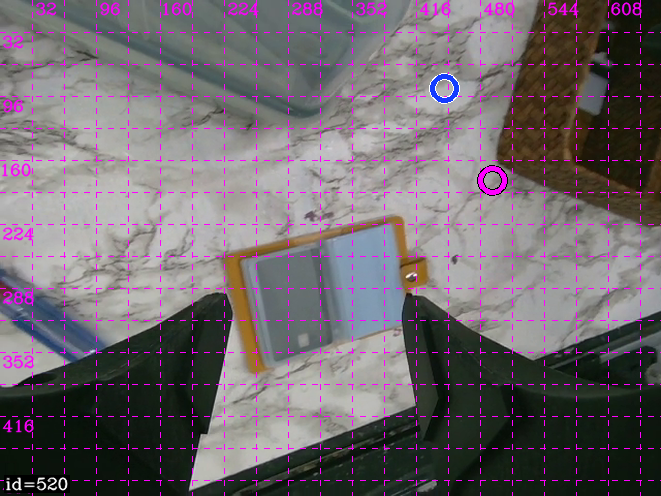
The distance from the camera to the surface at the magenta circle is 40 cm.
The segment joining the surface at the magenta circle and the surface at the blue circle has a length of 10 cm.
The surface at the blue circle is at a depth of 36 cm.
